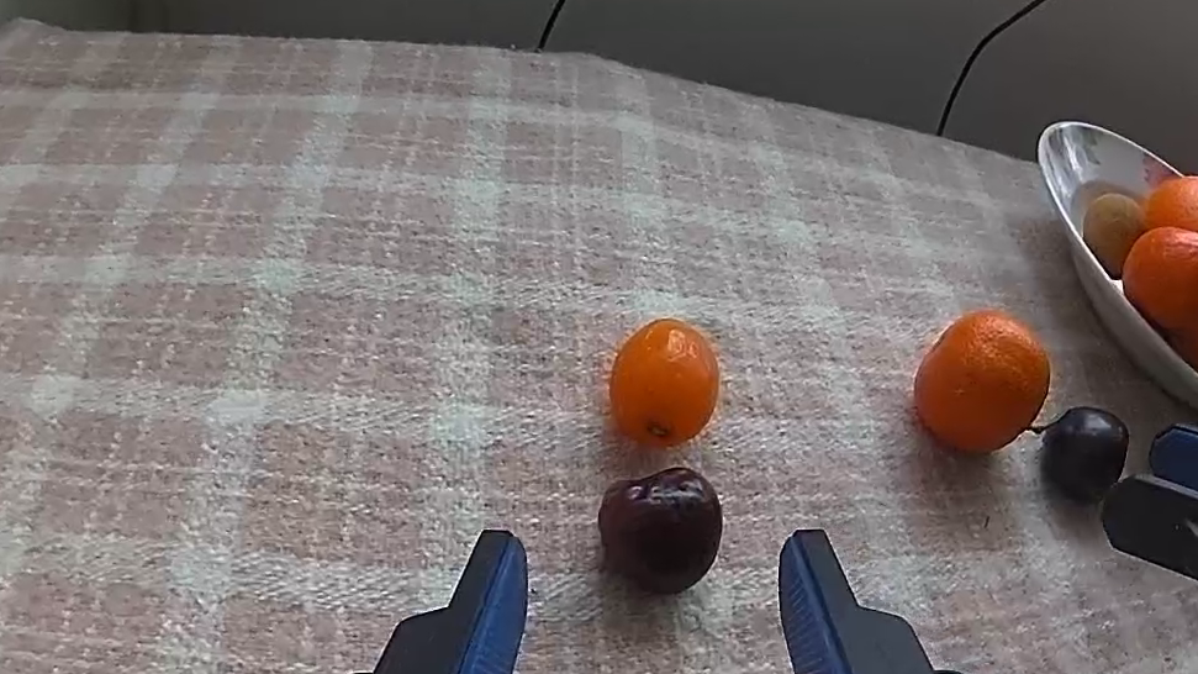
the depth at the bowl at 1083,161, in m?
0.288 metres
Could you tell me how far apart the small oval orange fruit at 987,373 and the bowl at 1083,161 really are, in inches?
7.2 inches
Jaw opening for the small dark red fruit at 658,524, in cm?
2.3 centimetres
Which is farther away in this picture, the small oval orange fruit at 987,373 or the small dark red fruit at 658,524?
The small oval orange fruit
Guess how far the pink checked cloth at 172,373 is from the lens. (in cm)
14.4 centimetres
